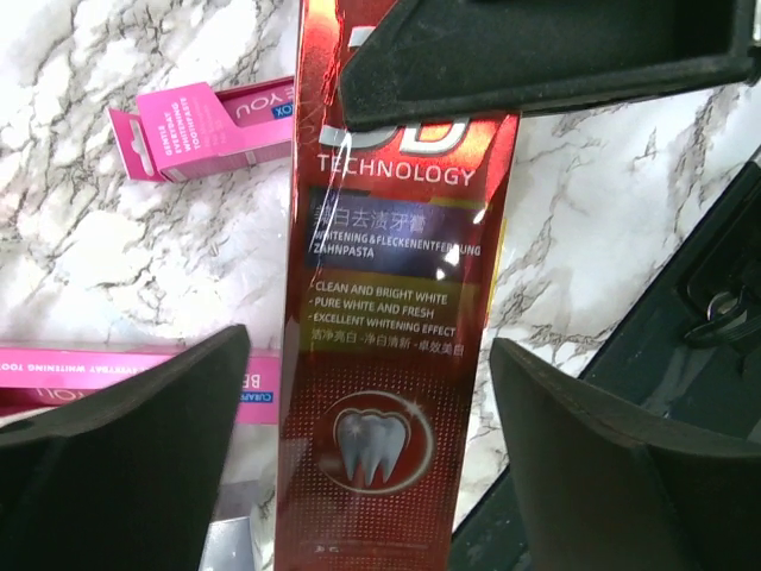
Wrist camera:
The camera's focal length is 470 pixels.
Query: Whether the pink carton at (x=192, y=131) is to the gripper's right.
Result: No.
Query: Tell me how far into the scene the pink carton at (x=192, y=131) sits, measured from the camera. Measure in centimeters. Digits only.
Result: 22.1
